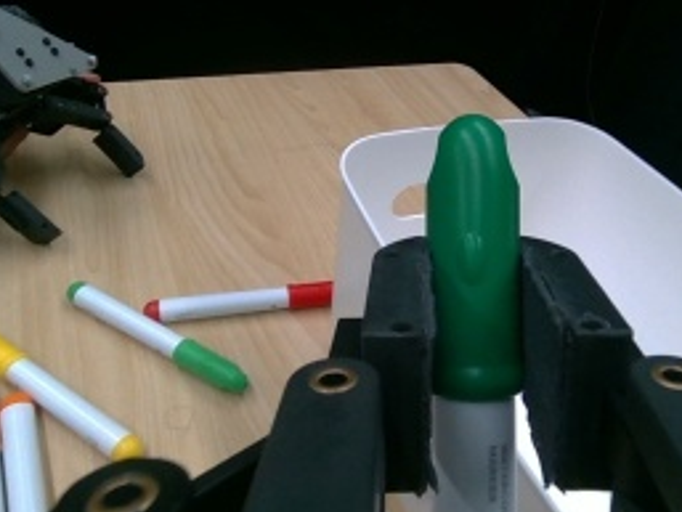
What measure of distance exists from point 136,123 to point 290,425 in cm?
54.4

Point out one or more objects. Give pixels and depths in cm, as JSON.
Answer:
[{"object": "green-capped white marker", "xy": [473, 256], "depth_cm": 9.3}]

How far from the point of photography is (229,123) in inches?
22.61

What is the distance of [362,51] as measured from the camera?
121.5 cm

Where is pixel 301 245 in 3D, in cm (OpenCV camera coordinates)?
(-2.9, -0.8, 45.6)

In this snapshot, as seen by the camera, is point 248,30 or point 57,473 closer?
point 57,473

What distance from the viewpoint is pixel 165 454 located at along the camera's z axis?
12.81 inches

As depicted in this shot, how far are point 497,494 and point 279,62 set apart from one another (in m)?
1.150

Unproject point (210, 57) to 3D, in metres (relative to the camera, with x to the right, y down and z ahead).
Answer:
(-0.232, -0.364, 1.087)

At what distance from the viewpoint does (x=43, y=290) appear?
0.402 m

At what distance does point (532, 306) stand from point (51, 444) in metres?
0.311

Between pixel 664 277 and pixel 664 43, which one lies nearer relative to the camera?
pixel 664 277

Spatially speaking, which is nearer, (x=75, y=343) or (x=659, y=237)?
(x=659, y=237)

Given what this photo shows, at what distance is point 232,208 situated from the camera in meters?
0.482

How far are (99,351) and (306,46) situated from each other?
0.917 m

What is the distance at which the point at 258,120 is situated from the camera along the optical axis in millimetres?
583

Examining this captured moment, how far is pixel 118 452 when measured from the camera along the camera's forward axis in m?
0.312

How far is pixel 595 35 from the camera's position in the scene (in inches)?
60.42
